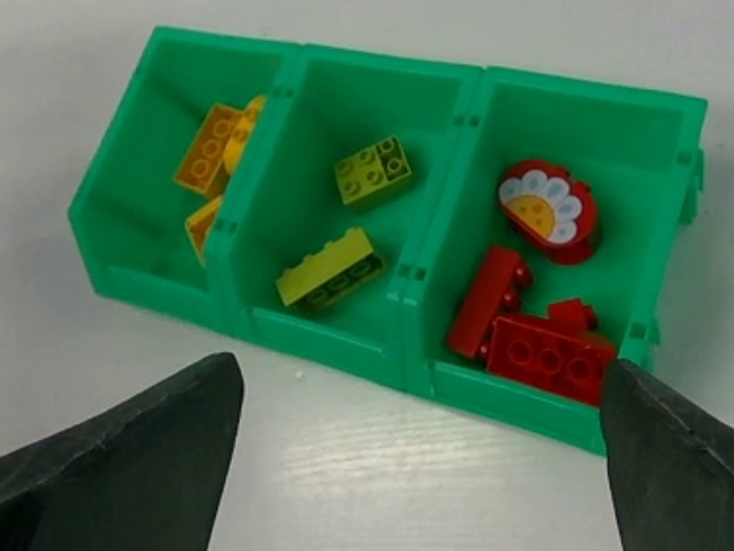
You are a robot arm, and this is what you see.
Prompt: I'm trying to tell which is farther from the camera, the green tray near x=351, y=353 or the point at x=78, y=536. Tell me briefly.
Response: The green tray near x=351, y=353 is the more distant one.

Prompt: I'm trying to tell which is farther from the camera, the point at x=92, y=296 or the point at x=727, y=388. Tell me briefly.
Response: The point at x=92, y=296 is the more distant one.

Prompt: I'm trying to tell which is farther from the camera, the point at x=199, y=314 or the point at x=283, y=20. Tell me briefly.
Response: The point at x=283, y=20 is the more distant one.

